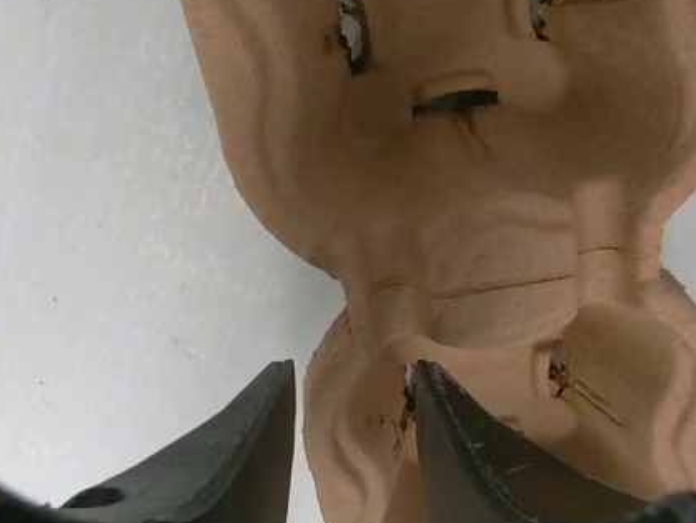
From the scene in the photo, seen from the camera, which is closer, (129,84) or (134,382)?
(129,84)

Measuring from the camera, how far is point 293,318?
209 millimetres

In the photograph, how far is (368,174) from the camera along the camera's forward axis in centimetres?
15.3

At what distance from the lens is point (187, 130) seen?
0.186 meters

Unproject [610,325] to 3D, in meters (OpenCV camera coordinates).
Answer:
(0.067, 0.016, 0.165)

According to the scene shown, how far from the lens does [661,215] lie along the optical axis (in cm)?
13.7

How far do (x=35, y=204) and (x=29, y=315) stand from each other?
0.038 metres

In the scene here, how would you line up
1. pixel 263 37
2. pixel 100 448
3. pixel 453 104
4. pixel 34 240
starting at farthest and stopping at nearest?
1. pixel 100 448
2. pixel 34 240
3. pixel 453 104
4. pixel 263 37

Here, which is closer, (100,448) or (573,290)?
(573,290)

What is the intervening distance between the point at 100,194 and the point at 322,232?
88mm

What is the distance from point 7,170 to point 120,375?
0.240 feet

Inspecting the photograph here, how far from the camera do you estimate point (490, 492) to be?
0.075m

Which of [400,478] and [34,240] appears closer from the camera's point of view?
[400,478]

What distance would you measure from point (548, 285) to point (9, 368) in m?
0.176

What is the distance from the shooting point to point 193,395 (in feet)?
0.721

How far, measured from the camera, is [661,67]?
0.130 meters

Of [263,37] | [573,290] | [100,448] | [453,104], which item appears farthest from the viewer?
[100,448]

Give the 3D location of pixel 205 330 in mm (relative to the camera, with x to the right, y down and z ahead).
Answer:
(-46, 23, 211)

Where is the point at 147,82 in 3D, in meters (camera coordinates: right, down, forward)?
(-0.055, -0.049, 0.181)

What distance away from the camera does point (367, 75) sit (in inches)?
6.41

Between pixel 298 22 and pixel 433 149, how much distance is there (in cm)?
4.5

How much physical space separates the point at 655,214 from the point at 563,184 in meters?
0.020

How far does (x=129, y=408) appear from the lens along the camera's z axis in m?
0.222
